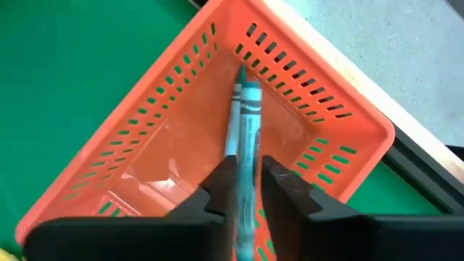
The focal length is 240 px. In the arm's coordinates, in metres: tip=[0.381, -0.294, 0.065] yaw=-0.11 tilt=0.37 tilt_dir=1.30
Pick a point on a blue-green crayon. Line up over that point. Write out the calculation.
Blue-green crayon: at (245, 115)
Spot straight below the gripper: (253, 168)
Offset right in the image ≈ -0.006 m
Offset up in the image ≈ 0.024 m
Image right, in the arm's axes = (cos(yaw), sin(yaw)) = (cos(-0.11), sin(-0.11)) = (0.994, -0.110)
Image up, in the arm's axes = (-sin(yaw), cos(yaw)) = (0.110, 0.994)
Move = offset right × image right + offset up × image up = -0.006 × (0.994, -0.110) + 0.024 × (0.110, 0.994) = (-0.003, 0.025) m
Target = tip + move = (0.381, -0.294) + (-0.003, 0.025) = (0.378, -0.269) m
Length of the move = √((-0.003)² + 0.025²) = 0.025 m
Already lined up (within 0.02 m)? 0.025 ≥ 0.02, so no
